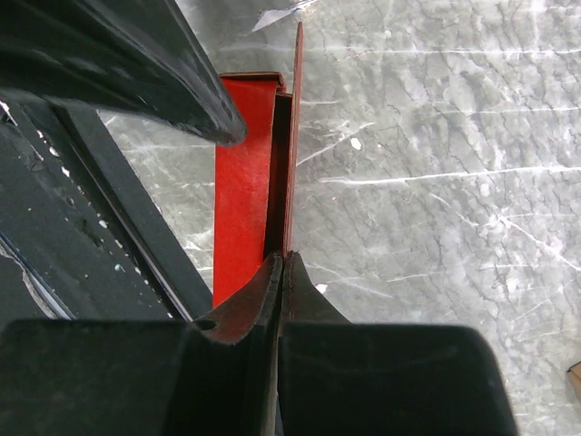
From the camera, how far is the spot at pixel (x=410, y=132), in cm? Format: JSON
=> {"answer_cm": 22.7}
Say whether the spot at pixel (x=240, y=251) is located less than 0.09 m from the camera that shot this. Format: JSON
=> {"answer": false}
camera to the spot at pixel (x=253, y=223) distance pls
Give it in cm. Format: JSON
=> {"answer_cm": 14.5}
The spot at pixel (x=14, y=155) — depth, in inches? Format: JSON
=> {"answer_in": 8.3}
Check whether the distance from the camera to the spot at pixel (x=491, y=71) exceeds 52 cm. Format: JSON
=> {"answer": false}
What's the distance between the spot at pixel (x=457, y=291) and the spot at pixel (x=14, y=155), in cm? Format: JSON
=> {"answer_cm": 31.3}
